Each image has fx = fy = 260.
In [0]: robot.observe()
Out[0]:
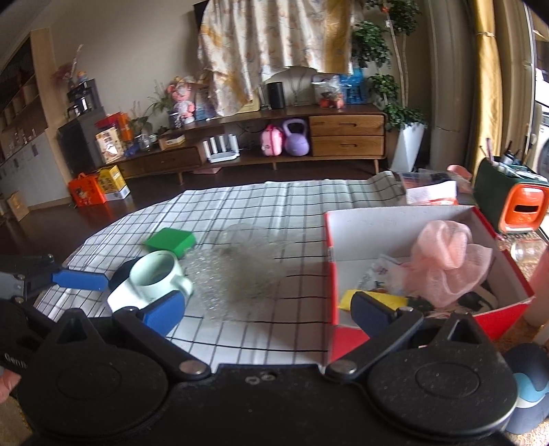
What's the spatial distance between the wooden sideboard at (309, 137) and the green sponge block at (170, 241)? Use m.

1.40 m.

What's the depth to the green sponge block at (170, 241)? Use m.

0.51 m.

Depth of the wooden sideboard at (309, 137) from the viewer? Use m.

1.64 m.

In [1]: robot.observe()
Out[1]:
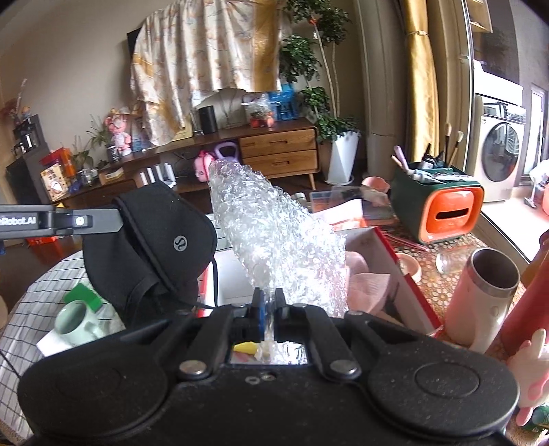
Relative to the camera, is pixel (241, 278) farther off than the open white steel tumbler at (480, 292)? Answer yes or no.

Yes.

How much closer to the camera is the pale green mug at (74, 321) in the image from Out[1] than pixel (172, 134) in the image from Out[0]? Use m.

1.43 m.

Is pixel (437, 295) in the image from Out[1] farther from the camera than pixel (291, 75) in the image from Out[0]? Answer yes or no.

No.

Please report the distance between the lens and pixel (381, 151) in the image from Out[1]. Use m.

1.58 m.

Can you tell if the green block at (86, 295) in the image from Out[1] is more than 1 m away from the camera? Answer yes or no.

No.

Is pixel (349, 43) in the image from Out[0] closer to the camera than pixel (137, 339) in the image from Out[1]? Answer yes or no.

No.

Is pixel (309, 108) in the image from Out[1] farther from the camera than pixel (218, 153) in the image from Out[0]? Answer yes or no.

No.

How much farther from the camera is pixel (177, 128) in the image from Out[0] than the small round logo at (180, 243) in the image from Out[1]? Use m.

1.66 m.

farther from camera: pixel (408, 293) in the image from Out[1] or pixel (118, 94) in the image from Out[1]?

Pixel (118, 94) in the image from Out[1].

